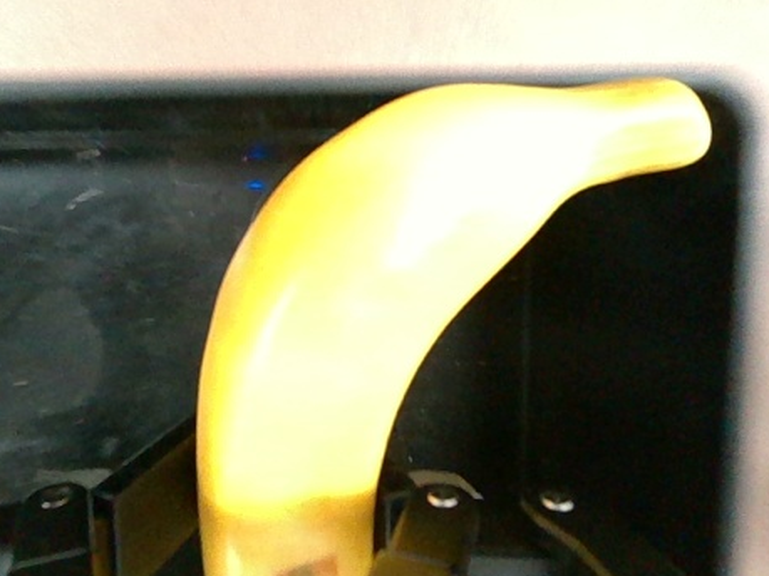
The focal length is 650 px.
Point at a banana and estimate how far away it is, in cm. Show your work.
Pixel: (376, 293)
Endpoints: (202, 543), (555, 87)
Apparent size = √((555 − 202)² + (543 − 87)²) = 577 px
Actual size ≈ 9.7 cm
Distance from the camera = focal length × actual size / apparent size = 650 × 9.7 / 577 = 10.9 cm
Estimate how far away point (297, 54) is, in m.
0.217
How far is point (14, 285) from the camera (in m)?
0.217
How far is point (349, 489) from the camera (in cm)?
10.9
